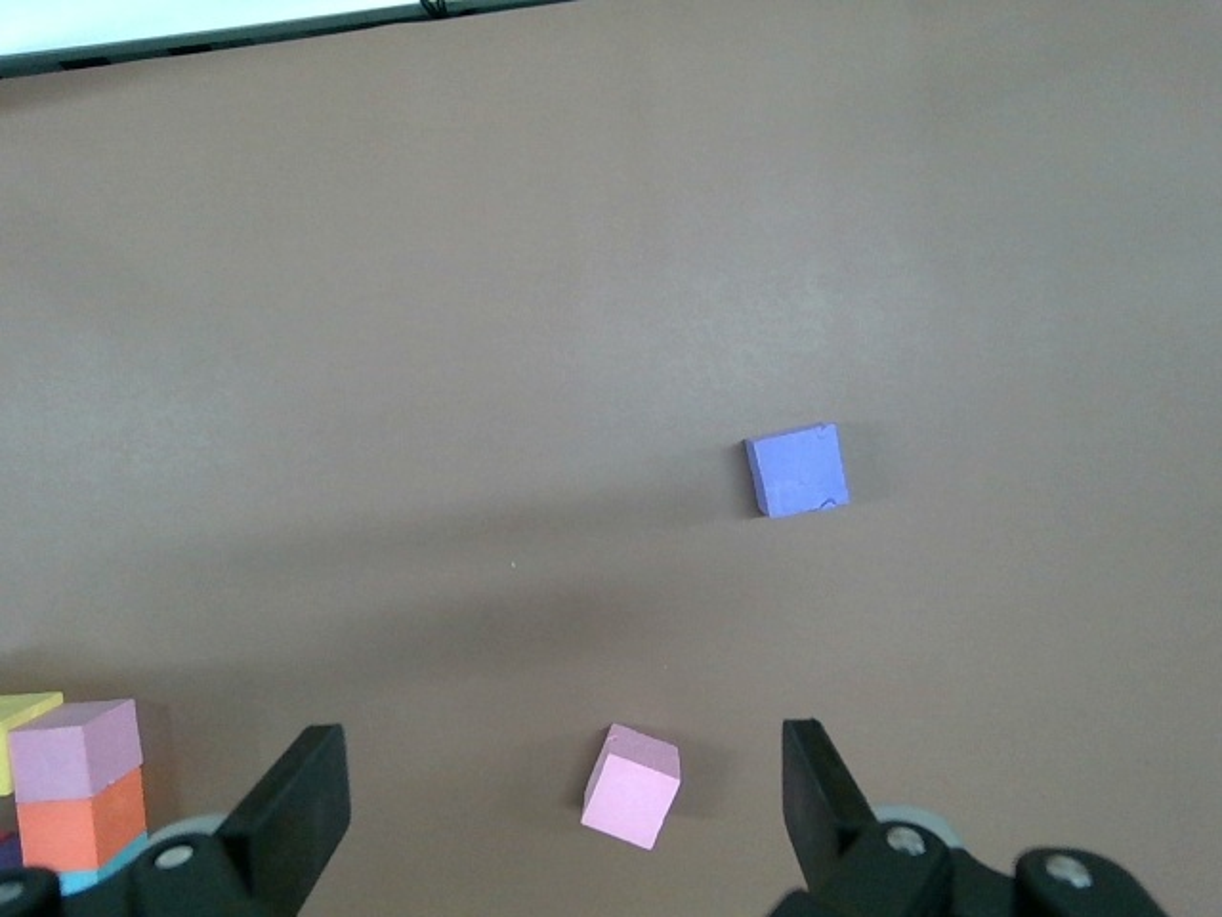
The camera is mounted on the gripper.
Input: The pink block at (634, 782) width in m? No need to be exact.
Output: 0.06 metres
